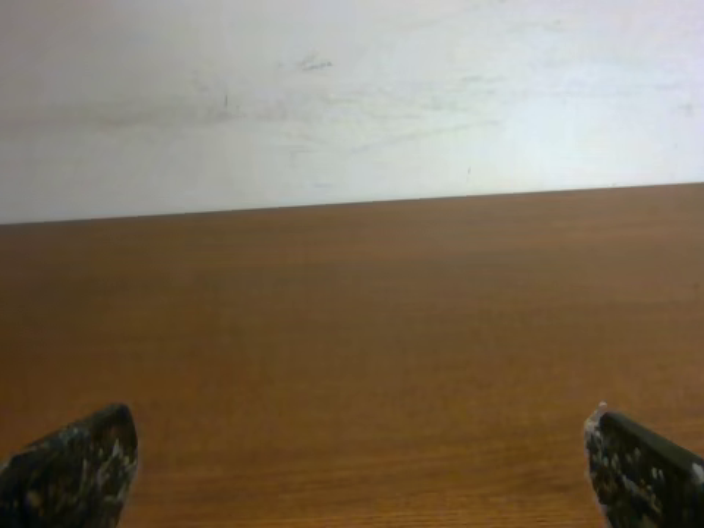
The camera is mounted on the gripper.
**Checking: how far is the point at (153, 294) from my camera right now in mm?**
approximately 464mm

**Checking: how far is the point at (531, 210) from my camera right now in mm?**
approximately 568mm

**Checking: how far is the point at (56, 377) from my camera right now in mm?**
approximately 371mm

**Checking: how far is the point at (112, 291) from my camera right now in mm?**
approximately 475mm

**Checking: how far is the point at (703, 486) from my camera right now in mm?**
approximately 65mm

**Checking: how far is the point at (609, 346) from my camera right now in mm?**
approximately 351mm

**How much is the distance from the point at (609, 346) to the point at (56, 377) in mm?**
approximately 422mm

